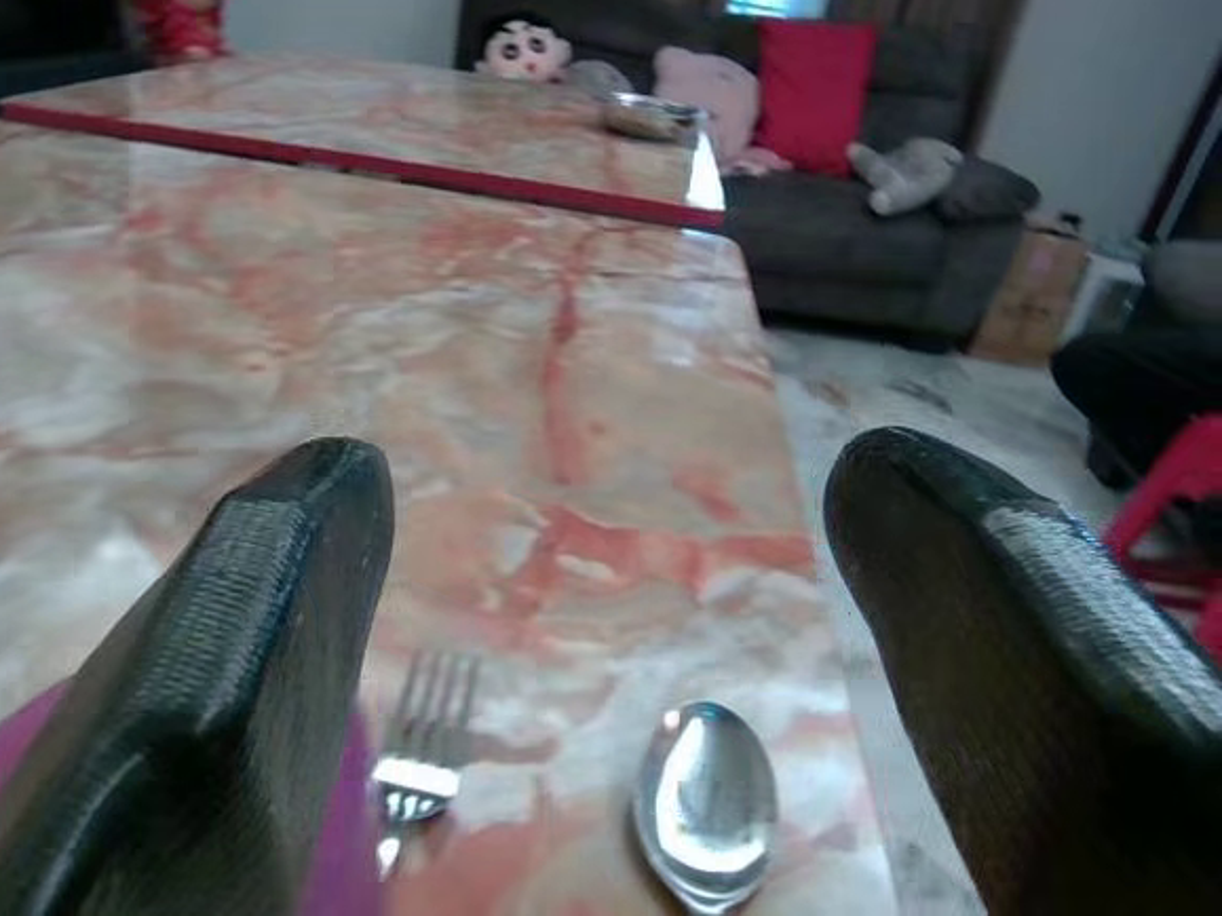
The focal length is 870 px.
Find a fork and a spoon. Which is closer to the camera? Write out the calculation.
Fork: pixel (425, 737), depth ≈ 26.5 cm
Spoon: pixel (710, 822), depth ≈ 24.0 cm
Comparison: 24.0 < 26.5
Closer to the camera: spoon
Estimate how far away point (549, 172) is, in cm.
100.6
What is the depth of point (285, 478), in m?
0.081
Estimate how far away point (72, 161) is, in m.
0.818
